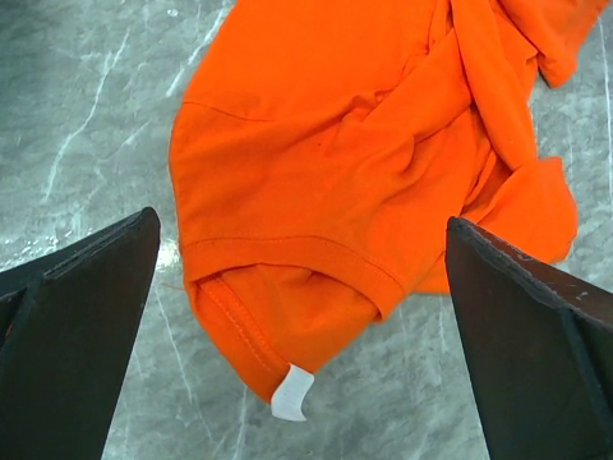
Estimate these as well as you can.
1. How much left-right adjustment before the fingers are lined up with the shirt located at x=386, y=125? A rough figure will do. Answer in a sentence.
The lateral move that lines the hand up with the shirt located at x=386, y=125 is 5 centimeters right.
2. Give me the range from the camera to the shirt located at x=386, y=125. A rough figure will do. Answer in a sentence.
The shirt located at x=386, y=125 lies at roughly 35 centimeters from the camera.
